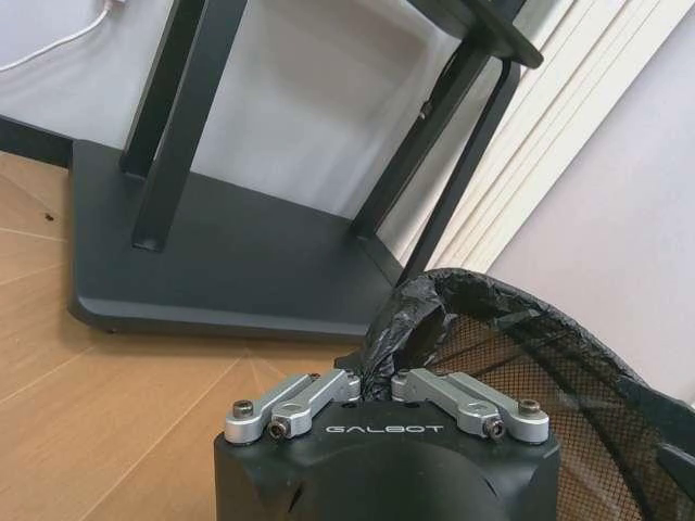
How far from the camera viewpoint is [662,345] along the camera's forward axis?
97.9 centimetres

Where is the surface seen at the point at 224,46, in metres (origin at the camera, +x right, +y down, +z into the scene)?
(-0.150, -0.267, 0.515)

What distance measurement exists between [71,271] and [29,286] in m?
0.10

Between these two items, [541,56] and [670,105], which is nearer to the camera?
[541,56]

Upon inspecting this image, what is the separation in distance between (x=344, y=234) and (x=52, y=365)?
0.66 metres

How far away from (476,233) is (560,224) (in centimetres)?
24.1

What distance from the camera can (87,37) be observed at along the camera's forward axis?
69.6 cm

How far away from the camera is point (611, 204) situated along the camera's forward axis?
109.8 cm

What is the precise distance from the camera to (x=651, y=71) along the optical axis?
1.06 m

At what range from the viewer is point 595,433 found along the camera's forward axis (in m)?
0.27

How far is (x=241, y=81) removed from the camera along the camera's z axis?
834mm

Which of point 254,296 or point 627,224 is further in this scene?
point 627,224

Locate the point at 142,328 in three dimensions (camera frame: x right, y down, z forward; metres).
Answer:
(-0.242, 0.072, 0.503)

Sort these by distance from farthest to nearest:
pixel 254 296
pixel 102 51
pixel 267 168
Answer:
pixel 267 168 → pixel 102 51 → pixel 254 296

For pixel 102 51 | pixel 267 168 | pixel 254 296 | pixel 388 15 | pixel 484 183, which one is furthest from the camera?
pixel 484 183

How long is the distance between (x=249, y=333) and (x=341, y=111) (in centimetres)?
58.5

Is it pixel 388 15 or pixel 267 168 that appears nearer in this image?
pixel 388 15

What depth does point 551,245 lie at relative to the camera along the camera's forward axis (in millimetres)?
1203

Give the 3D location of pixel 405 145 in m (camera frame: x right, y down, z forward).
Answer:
(0.127, -0.272, 0.966)

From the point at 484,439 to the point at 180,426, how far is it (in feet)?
1.45

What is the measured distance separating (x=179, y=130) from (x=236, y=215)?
0.28 meters

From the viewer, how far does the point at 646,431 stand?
246 mm

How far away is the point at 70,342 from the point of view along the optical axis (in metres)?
0.51
